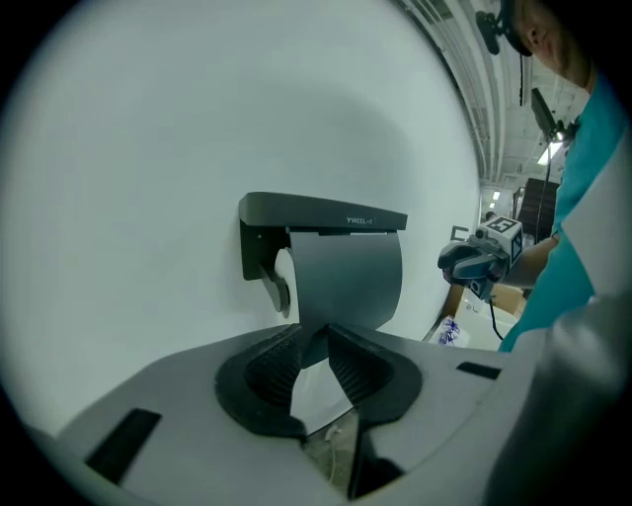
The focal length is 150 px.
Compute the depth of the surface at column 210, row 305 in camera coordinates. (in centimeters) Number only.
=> 15.8
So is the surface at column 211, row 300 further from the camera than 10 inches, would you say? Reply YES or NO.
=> NO
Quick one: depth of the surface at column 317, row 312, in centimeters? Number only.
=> 11.6
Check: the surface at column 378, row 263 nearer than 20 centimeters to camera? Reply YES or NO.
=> YES
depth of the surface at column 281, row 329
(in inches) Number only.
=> 3.8
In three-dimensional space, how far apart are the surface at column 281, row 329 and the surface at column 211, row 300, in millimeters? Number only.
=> 122
